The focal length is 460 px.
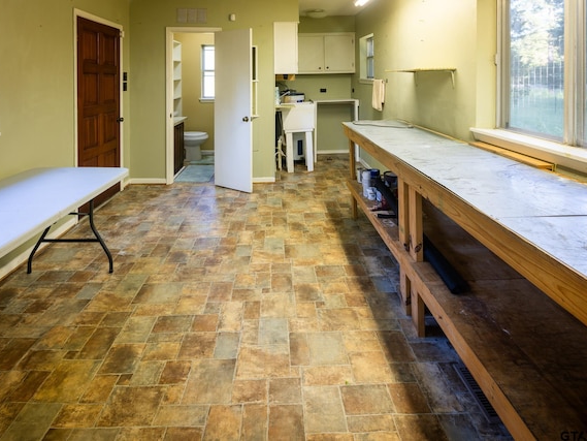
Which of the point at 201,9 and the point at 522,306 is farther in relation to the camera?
the point at 201,9

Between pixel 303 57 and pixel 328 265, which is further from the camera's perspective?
pixel 303 57

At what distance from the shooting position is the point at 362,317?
2740 millimetres

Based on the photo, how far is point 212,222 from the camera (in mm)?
4776

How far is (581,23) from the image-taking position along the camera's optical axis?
246 centimetres

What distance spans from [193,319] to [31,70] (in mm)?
2554

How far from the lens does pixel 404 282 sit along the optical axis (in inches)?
111

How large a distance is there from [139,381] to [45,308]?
43.8 inches

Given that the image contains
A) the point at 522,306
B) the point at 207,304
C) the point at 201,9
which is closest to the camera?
the point at 522,306

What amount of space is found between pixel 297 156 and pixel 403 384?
6.58 metres

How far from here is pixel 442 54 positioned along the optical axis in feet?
13.8

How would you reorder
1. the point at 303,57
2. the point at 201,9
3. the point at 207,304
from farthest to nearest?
the point at 303,57
the point at 201,9
the point at 207,304

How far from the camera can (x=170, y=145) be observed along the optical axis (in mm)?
6527

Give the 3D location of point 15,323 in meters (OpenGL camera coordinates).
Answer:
(-1.60, -0.59, -2.61)

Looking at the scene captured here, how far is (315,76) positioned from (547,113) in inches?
250

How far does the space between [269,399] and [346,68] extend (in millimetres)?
7643

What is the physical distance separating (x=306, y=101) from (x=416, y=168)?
21.0 ft

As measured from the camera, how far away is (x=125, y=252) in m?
3.84

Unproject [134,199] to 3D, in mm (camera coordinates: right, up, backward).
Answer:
(-1968, 256, -5666)

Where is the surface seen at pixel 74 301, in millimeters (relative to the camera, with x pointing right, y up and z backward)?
(-1403, -516, -2924)

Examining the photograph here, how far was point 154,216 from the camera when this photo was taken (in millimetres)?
4947

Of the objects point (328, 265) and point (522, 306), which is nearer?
point (522, 306)

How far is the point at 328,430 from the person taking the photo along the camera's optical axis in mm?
1800
